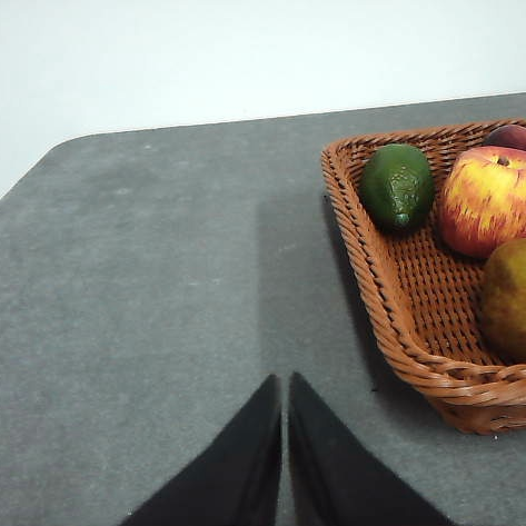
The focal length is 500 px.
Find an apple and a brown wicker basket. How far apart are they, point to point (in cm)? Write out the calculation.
Apple: pixel (497, 189), depth ≈ 30.9 cm
Brown wicker basket: pixel (418, 288), depth ≈ 32.9 cm
Offset across the image ≈ 7.5 cm
Depth offset = 32.9 - 30.9 = 2.0 cm
Straight-line distance = sqrt(offset across the image^2 + depth offset^2) = sqrt(7.5^2 + 2.0^2) = 7.8 cm
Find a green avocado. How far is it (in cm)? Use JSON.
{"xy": [396, 188], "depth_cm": 36.0}
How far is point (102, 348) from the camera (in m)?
0.319
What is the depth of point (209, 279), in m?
0.376
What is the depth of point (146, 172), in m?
0.571
